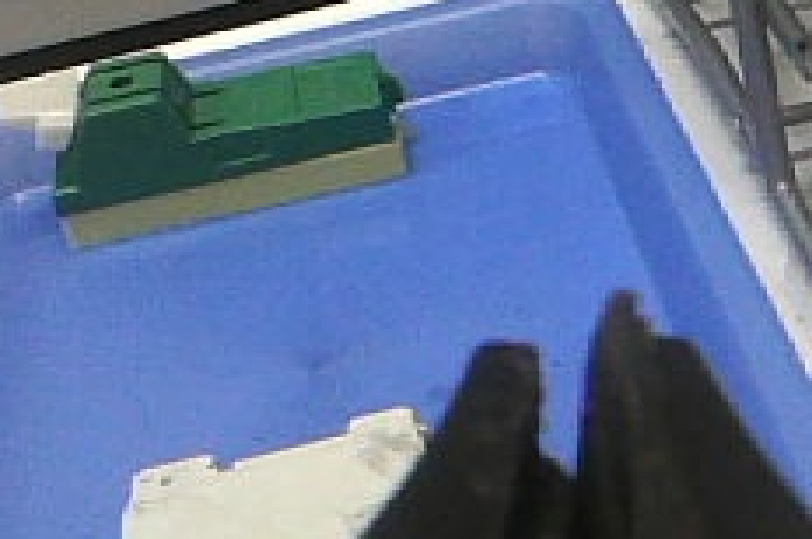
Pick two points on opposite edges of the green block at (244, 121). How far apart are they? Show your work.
Actual size ≈ 11.7 cm
Edges: (61, 161), (400, 87)
Size in the image = √((400 − 61)² + (161 − 87)²) = 347 px
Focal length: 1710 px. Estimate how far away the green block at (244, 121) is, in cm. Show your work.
Depth = focal length × actual size ÷ size in the image = 1710 × 11.7 ÷ 347 = 57.7 cm
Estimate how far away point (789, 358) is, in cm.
45.6
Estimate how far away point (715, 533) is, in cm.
8.8
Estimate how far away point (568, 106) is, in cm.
62.7
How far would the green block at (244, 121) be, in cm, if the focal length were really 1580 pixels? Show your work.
Depth = focal length × actual size ÷ size in the image = 1580 × 11.7 ÷ 347 = 53.3 cm
